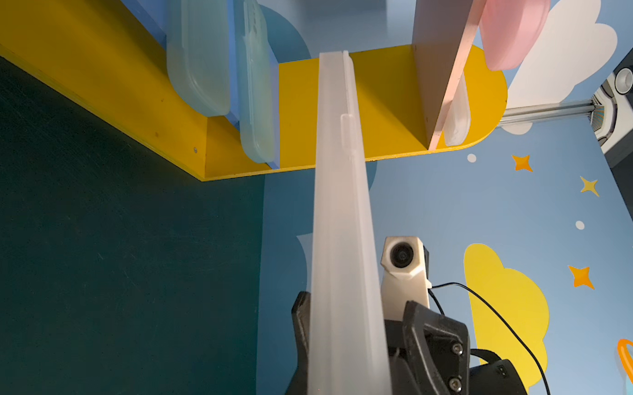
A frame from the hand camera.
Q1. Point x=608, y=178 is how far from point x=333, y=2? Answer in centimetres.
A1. 80.8 cm

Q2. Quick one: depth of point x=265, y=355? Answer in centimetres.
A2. 73.1 cm

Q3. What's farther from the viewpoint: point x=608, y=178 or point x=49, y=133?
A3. point x=608, y=178

